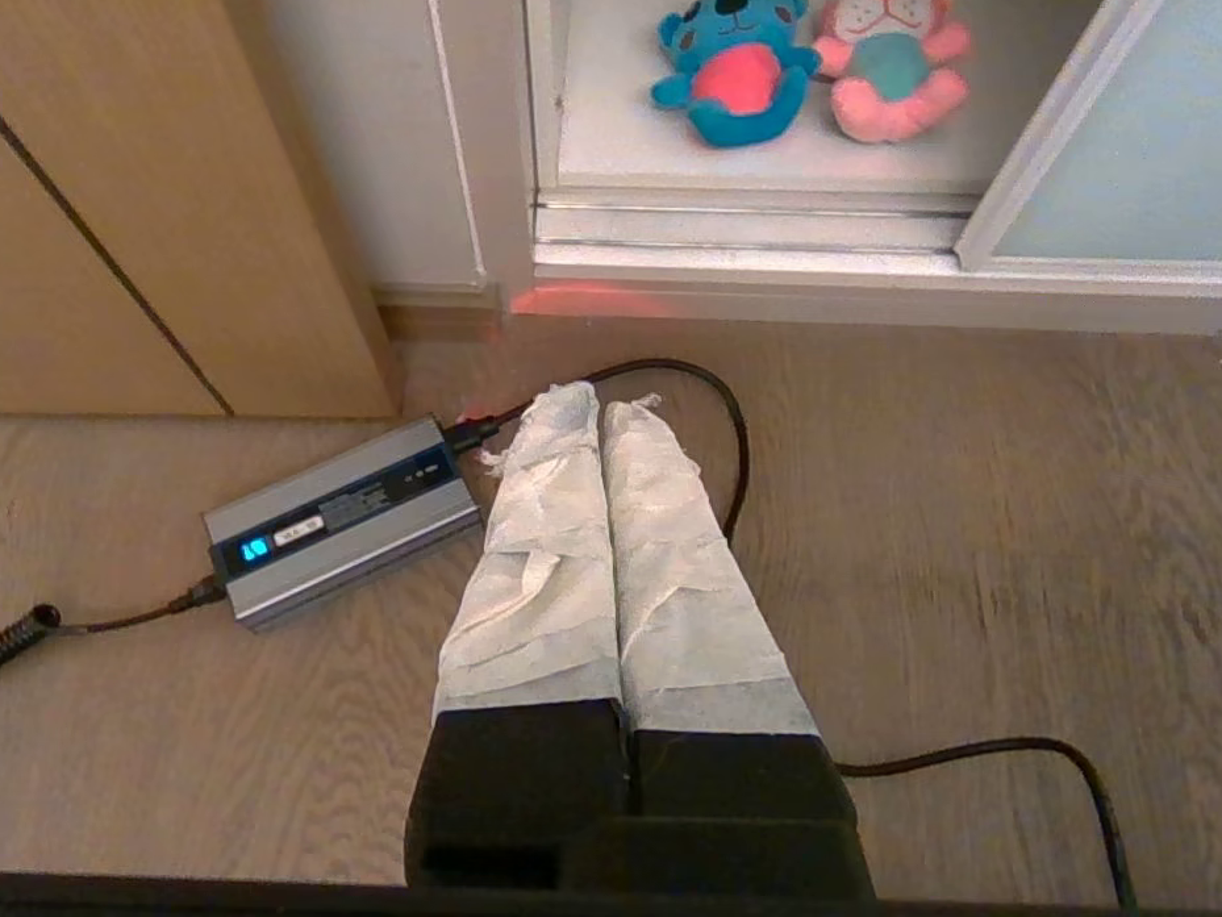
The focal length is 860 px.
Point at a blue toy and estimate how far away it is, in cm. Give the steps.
Location: (738, 59)
Opposite edges: (669, 56), (812, 73)
Span in pixels = √((812 − 669)² + (73 − 56)²) = 144 px
True span ≈ 14.4 cm
Depth = focal length × true span ÷ span in pixels = 860 × 14.4 ÷ 144 = 86.0 cm
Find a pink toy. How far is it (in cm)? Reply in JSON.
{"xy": [893, 57], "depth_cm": 79.0}
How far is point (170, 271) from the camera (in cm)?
61.3
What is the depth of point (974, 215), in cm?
74.1
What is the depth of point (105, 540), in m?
0.818
